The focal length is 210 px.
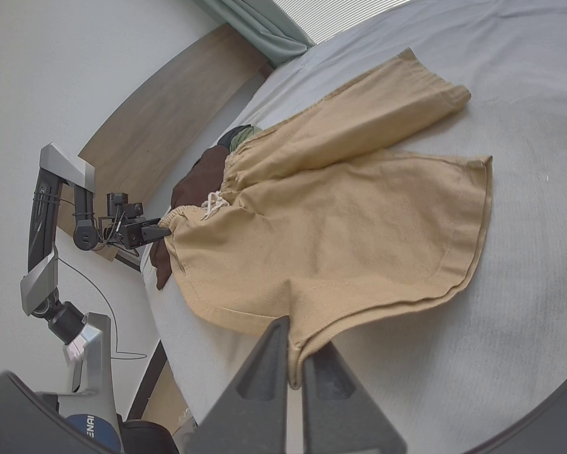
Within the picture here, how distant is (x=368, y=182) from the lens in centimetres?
20.4

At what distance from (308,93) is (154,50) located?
100.4cm

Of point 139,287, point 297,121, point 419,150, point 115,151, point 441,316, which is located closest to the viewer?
point 441,316

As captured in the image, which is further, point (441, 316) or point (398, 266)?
point (398, 266)

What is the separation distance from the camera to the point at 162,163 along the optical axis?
89.0cm

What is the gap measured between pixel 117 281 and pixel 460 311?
1.207m

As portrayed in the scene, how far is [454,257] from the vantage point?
0.117 metres

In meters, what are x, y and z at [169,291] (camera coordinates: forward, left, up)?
(0.435, 0.258, -0.148)

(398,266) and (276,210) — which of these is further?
(276,210)

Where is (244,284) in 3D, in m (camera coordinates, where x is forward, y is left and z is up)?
(0.241, 0.046, -0.067)

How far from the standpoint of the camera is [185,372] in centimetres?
25.9

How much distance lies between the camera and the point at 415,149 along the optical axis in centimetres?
18.7

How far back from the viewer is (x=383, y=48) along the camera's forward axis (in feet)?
1.198

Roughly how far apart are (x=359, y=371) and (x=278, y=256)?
0.461 ft

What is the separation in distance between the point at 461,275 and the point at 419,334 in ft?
0.159

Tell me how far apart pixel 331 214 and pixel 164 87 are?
1.137 metres

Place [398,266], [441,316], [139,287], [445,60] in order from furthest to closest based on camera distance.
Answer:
[139,287] > [445,60] > [398,266] > [441,316]

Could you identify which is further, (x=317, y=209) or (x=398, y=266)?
(x=317, y=209)

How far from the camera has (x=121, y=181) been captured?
786 millimetres

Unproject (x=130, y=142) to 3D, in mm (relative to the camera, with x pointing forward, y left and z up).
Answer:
(790, 712, 377)

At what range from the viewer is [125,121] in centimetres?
76.3

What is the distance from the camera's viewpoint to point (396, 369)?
114mm

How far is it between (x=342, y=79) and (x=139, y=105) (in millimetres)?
949
